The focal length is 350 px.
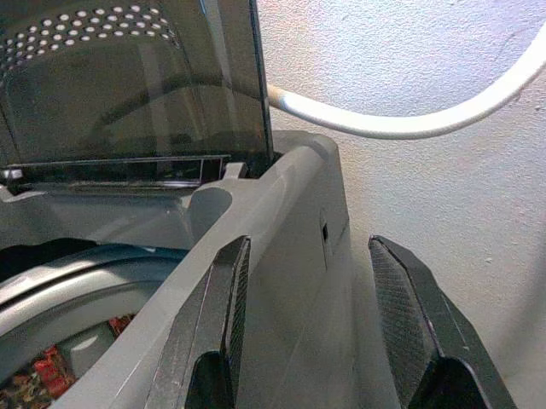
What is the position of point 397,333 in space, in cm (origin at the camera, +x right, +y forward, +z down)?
(3.1, 8.5, 3.3)

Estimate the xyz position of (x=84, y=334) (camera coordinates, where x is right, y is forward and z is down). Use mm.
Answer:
(-272, 491, 191)

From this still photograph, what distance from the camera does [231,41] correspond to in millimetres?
252

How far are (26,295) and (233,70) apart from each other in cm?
40.4

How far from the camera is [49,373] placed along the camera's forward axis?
48.2cm

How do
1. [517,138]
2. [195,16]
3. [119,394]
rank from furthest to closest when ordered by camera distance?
1. [517,138]
2. [195,16]
3. [119,394]

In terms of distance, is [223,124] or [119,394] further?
[223,124]

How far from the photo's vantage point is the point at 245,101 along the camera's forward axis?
268mm

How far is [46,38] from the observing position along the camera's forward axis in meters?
0.351

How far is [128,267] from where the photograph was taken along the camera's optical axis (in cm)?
46.6

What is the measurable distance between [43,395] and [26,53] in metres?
0.449

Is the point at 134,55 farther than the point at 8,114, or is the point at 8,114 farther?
the point at 8,114

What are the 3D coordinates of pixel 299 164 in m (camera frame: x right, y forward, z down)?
(0.020, 0.269, -0.029)

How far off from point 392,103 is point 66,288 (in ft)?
1.579

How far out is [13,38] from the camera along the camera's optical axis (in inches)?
14.50

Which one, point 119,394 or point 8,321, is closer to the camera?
point 119,394

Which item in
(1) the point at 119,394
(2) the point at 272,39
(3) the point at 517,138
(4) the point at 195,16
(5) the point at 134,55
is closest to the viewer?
(1) the point at 119,394

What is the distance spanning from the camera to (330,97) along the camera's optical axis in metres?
0.444

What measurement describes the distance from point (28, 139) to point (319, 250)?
390 millimetres

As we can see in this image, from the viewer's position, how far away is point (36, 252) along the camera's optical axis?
464 mm

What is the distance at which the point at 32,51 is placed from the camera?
368 millimetres

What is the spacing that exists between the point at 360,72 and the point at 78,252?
1.446 feet

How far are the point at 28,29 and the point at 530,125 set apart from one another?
535 mm
